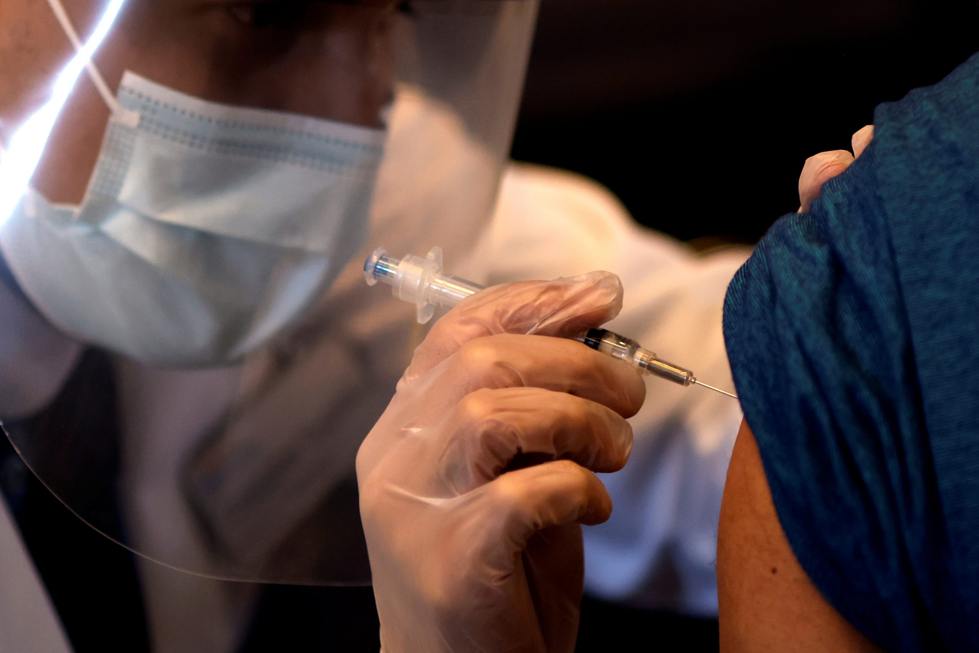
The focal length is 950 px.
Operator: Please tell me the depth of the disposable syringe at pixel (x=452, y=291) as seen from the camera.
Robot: 30.3 cm
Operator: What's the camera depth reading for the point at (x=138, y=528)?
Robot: 37.1 cm
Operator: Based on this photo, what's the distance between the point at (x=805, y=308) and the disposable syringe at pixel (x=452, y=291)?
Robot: 11.3 cm
